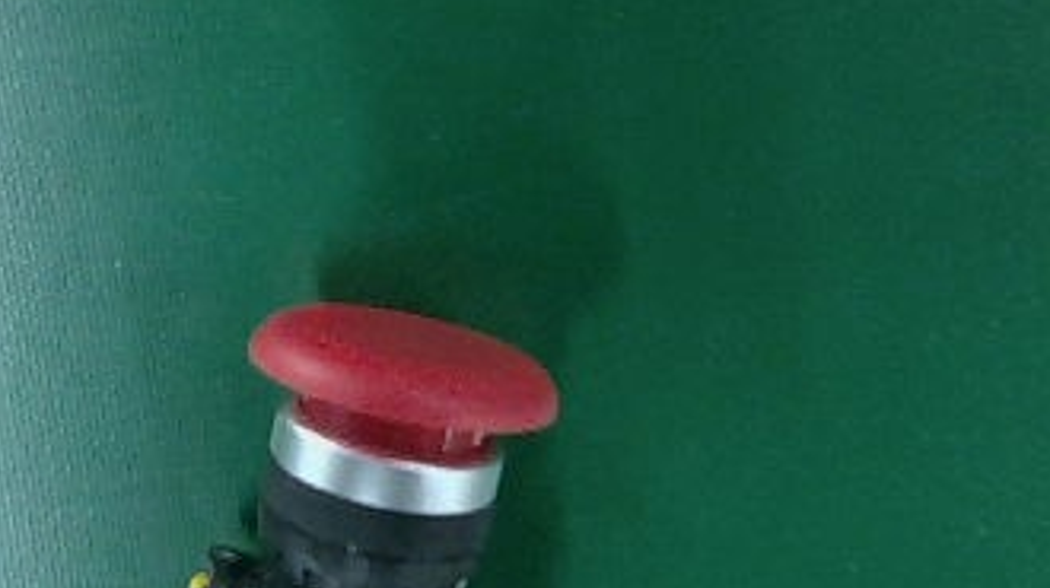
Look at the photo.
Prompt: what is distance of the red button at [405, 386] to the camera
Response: About 0.180 metres.

